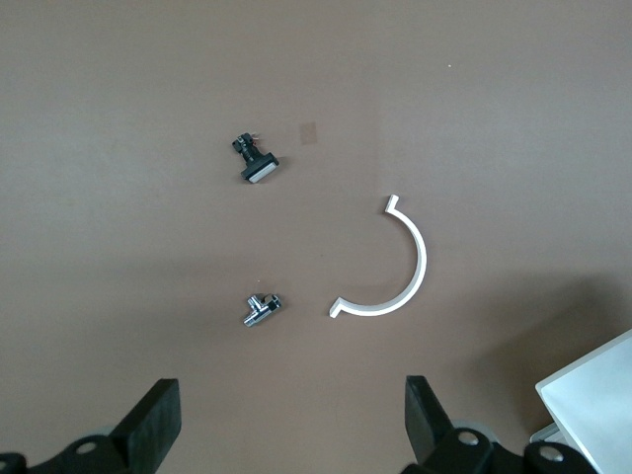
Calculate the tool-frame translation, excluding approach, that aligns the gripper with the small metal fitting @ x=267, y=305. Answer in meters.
Left 0.065 m / down 0.064 m
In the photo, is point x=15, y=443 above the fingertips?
No
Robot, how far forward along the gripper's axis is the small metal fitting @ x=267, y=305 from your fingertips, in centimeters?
38.3 cm
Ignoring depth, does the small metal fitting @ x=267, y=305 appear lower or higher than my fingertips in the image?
Higher
